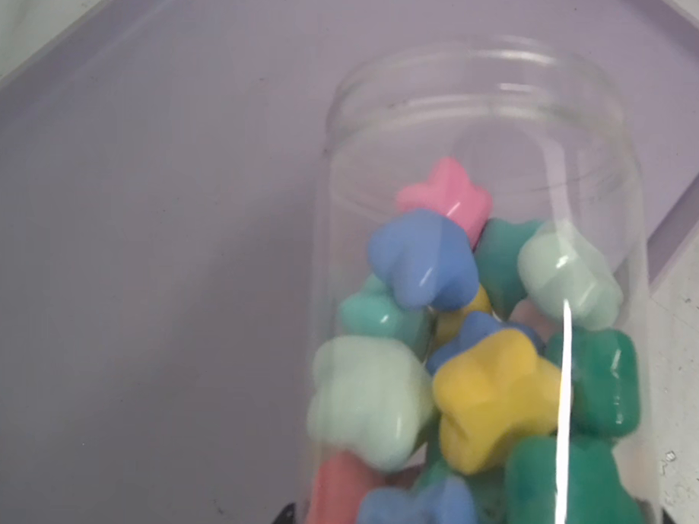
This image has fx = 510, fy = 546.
what depth is point [4, 173] at
1: 207 mm
2: 963 mm
3: 96 mm
4: 447 mm
1
what depth is point [195, 264] at
1: 278 mm
2: 190 mm
2
what depth is point [204, 222] at
1: 600 mm
2: 193 mm
3: 340 mm
4: 1059 mm
2
